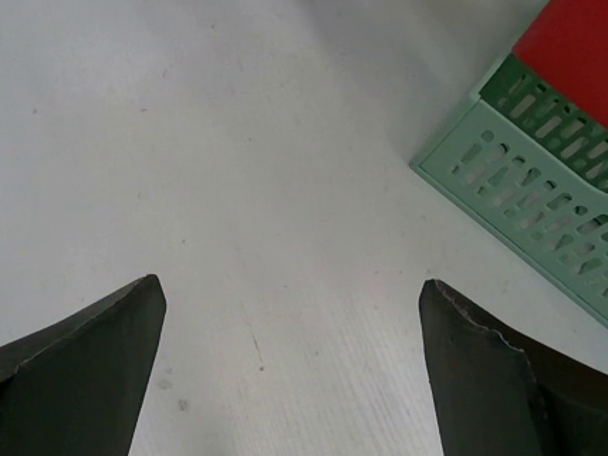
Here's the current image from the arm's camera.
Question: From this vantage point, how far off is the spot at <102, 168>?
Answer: around 13.6 inches

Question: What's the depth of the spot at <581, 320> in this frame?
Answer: around 15.3 inches

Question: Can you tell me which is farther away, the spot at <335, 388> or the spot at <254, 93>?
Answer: the spot at <254, 93>

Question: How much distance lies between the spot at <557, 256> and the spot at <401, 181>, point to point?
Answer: around 4.7 inches

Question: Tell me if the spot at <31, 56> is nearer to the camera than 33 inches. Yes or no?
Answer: yes

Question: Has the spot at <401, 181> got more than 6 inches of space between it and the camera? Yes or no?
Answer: yes

